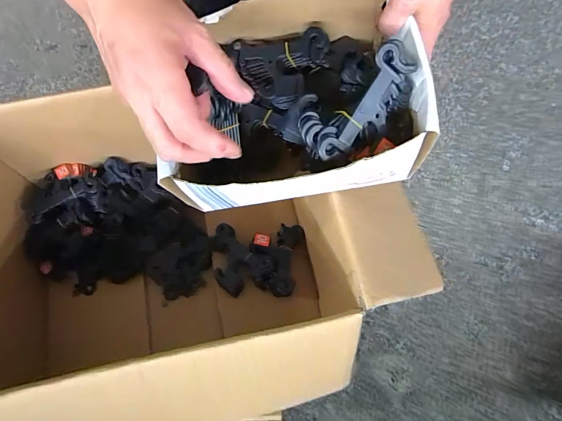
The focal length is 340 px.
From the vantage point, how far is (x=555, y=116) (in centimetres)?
97.4

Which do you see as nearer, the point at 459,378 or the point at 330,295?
the point at 330,295

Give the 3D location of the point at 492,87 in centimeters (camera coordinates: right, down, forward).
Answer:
(55.6, -32.6, 92.4)

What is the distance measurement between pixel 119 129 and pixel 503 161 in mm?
888

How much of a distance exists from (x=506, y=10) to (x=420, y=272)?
1089 mm

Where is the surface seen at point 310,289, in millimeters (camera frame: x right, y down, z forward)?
(45, 124, 537)

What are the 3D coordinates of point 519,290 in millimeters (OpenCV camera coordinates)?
(525, 178, 778)

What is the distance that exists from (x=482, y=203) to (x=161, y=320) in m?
0.780

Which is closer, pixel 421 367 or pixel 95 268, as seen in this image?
pixel 95 268

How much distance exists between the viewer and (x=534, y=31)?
3.471 ft

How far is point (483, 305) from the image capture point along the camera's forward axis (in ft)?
2.494

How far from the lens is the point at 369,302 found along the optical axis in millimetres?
327

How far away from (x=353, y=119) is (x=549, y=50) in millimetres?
1120

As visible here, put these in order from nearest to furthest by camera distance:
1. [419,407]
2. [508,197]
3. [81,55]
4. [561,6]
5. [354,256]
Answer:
[354,256] → [419,407] → [508,197] → [81,55] → [561,6]

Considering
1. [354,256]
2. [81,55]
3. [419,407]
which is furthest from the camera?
[81,55]

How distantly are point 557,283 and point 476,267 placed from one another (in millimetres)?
188

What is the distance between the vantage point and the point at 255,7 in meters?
0.353

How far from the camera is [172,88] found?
0.190 metres

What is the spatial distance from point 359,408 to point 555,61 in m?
1.106

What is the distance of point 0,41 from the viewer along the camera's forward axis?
1001 mm

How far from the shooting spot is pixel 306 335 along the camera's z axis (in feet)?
1.272

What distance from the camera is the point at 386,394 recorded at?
2.314 feet

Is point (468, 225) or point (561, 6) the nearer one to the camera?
point (468, 225)
